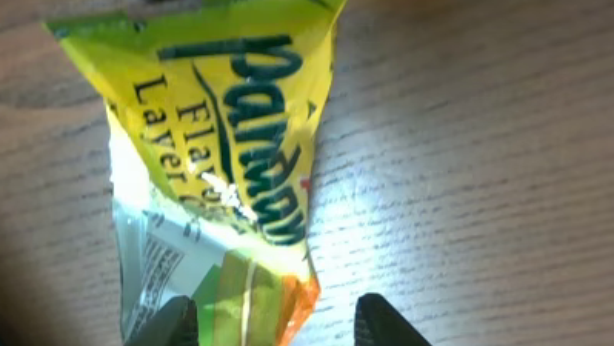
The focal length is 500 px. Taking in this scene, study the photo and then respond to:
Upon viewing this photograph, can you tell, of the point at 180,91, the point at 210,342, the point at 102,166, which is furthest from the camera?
the point at 102,166

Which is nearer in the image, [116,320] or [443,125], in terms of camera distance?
[443,125]

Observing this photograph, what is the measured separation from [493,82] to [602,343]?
9.0 centimetres

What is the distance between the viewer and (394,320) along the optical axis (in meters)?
0.081

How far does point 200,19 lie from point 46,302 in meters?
0.120

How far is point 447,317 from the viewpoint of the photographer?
14.6 cm

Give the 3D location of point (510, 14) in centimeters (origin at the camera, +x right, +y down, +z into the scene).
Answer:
(4.1, -3.2, 10.1)

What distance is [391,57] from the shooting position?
4.21 inches

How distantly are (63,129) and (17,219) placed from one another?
3.5 cm

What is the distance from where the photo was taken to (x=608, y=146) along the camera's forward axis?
0.116m

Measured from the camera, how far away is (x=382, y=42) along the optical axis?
0.105m

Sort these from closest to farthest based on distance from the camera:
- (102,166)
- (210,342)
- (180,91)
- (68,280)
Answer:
(180,91), (210,342), (102,166), (68,280)

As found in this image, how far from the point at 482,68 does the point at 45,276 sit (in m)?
0.133

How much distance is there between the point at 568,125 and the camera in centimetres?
11.4

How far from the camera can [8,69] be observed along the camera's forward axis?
111 millimetres

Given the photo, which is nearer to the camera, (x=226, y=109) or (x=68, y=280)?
(x=226, y=109)

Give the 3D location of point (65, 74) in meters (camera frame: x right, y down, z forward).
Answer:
(-0.056, -0.023, 0.112)

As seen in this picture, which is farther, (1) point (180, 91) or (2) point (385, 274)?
(2) point (385, 274)

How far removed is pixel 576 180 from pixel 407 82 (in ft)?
0.157

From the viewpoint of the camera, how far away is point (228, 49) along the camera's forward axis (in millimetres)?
76

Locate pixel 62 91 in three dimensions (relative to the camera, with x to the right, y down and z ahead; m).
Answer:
(-0.058, -0.019, 0.114)

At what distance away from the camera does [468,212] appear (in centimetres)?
12.7
